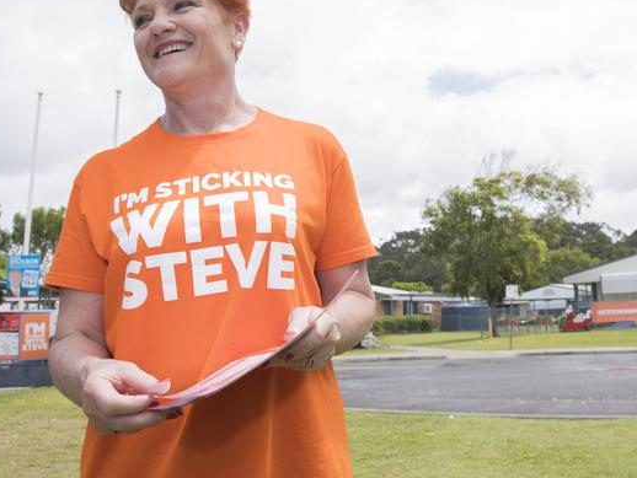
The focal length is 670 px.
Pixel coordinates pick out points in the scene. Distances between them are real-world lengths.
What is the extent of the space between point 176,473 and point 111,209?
61 centimetres

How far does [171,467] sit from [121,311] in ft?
1.16

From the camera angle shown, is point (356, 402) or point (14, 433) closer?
point (14, 433)

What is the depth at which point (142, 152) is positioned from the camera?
1630 millimetres

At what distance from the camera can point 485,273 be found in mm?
36609

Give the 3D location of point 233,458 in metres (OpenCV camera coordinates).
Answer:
(-0.18, 0.45, 1.37)

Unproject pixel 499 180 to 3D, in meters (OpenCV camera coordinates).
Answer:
(10.02, -3.27, 37.44)

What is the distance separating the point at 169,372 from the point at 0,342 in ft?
49.6

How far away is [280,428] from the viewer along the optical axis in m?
1.41

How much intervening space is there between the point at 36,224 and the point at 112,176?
160 ft

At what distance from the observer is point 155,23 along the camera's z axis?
1.58 meters

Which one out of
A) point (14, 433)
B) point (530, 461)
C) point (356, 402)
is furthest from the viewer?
point (356, 402)

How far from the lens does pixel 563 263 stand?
76.2 metres

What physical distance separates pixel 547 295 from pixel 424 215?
97.2 ft

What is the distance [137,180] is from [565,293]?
222 feet

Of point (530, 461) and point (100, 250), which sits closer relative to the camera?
point (100, 250)

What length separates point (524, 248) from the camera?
36.5 m

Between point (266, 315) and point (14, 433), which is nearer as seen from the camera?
point (266, 315)

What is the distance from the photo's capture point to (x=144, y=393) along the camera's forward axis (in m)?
1.27

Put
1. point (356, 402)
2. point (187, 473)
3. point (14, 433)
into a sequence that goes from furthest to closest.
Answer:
point (356, 402) → point (14, 433) → point (187, 473)

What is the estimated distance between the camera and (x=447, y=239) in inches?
1486

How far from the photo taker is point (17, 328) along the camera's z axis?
14880 mm

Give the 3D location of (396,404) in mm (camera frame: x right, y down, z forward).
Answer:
(1103, 2353, 9590)
